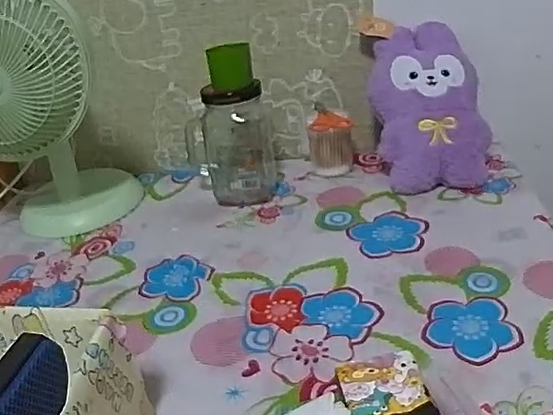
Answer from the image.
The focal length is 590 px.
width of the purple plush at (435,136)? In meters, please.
0.12

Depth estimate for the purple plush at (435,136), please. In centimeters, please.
66

